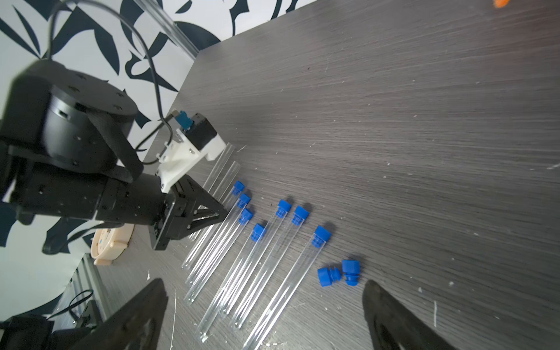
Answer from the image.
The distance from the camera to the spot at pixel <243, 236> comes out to 11.5 inches.
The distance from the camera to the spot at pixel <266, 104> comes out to 15.1 inches.
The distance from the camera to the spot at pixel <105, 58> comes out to 22.6 inches.
